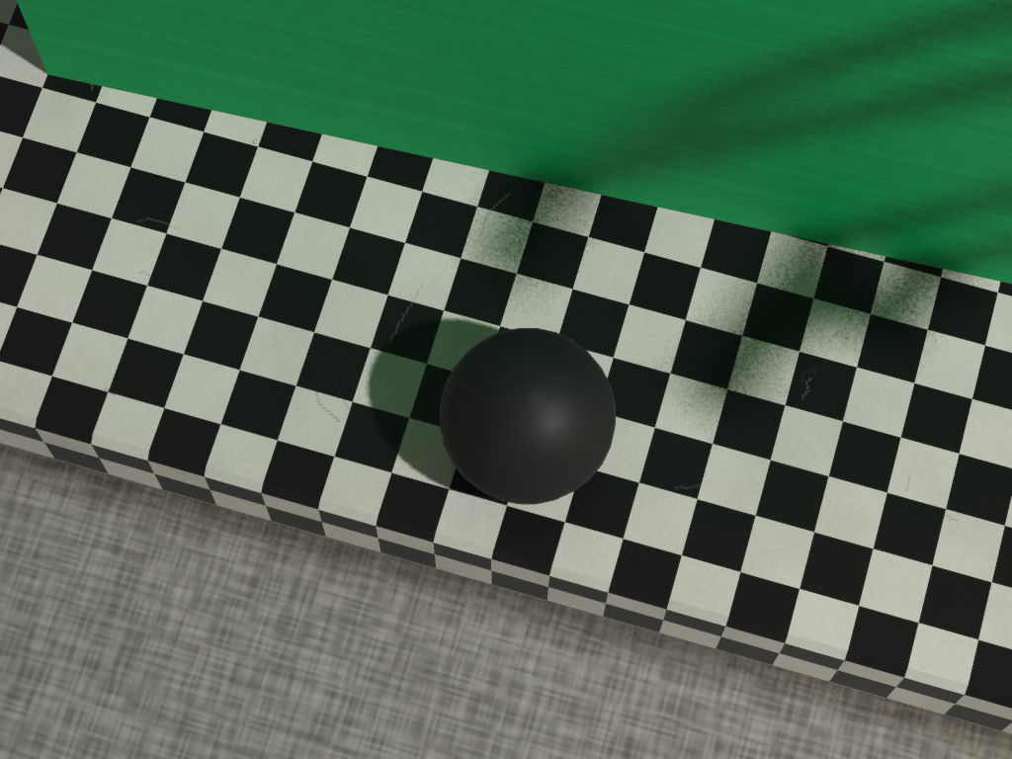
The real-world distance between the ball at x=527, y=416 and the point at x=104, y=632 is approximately 0.84 m.
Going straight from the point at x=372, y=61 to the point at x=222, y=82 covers 0.05 m.
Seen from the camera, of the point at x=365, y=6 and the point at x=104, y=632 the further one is the point at x=104, y=632.
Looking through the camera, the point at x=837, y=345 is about 0.55 m away.
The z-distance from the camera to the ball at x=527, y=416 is 0.50 m.
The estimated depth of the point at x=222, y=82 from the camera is 0.55 m.
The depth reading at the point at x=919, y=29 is 0.45 m.
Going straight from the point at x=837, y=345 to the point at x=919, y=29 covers 0.12 m.
